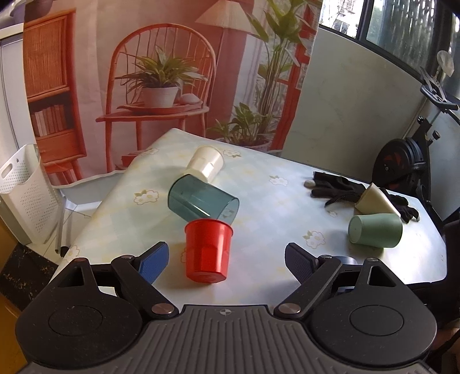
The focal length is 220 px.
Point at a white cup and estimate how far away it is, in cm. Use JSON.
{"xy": [205, 164], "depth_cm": 38.6}
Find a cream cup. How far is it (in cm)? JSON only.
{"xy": [373, 198], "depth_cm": 39.4}
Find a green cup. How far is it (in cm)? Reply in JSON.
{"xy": [375, 230], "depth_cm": 32.7}
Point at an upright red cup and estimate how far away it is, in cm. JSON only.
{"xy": [207, 250], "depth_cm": 25.0}
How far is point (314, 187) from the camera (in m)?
0.48
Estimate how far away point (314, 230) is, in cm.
37.8
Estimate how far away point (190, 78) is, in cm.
74.6
